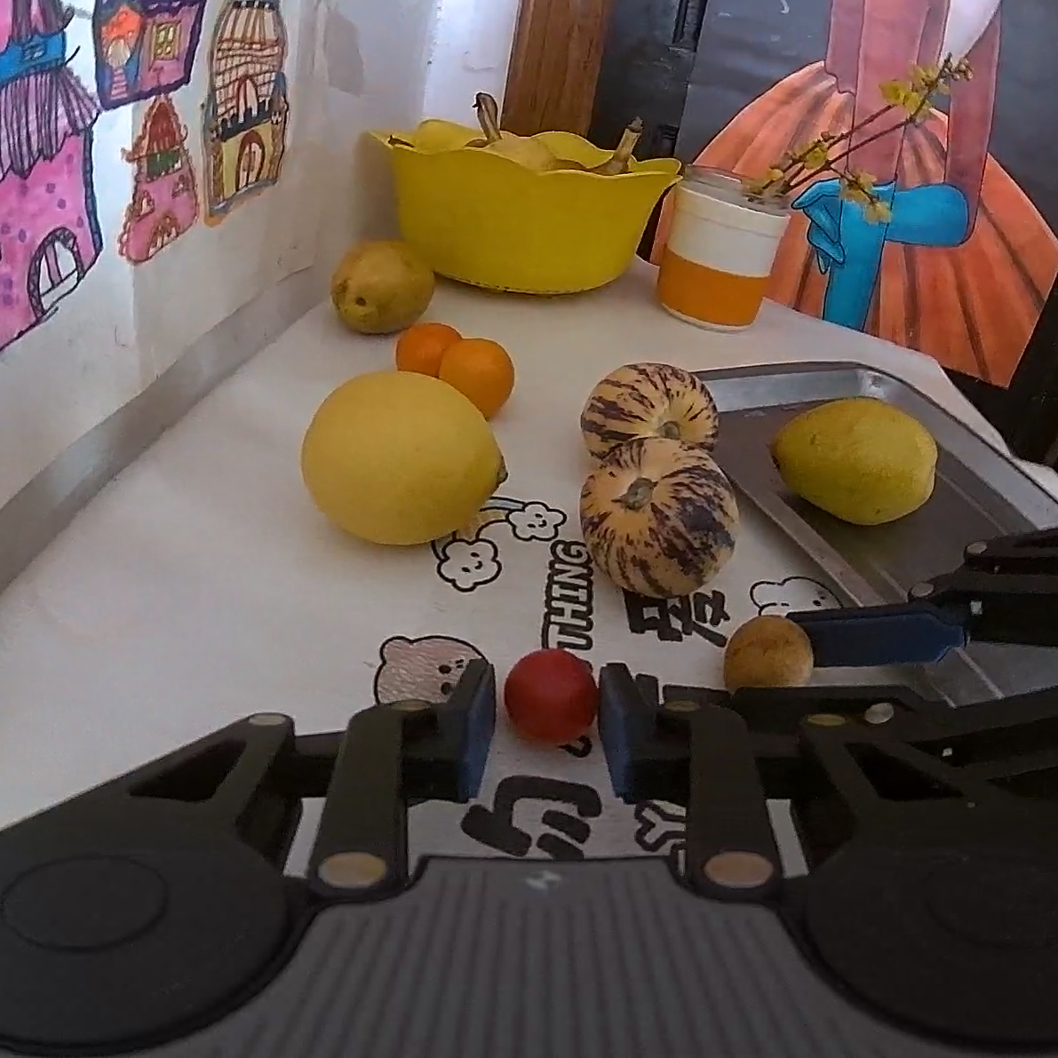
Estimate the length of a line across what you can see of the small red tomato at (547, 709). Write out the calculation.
Actual size ≈ 2.4 cm
Edge pixels: (541, 744), (560, 649)
Apparent size = √((560 - 541)² + (744 - 649)²) = 97 px
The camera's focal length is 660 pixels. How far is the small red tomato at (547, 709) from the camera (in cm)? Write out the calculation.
Distance = focal length · actual size / apparent size = 660 · 2.4 / 97 = 16.3 cm
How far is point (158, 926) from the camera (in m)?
0.044
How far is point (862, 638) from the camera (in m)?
0.175
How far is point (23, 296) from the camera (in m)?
0.131
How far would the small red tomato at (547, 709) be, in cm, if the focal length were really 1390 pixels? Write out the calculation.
Distance = focal length · actual size / apparent size = 1390 · 2.4 / 97 = 34.4 cm
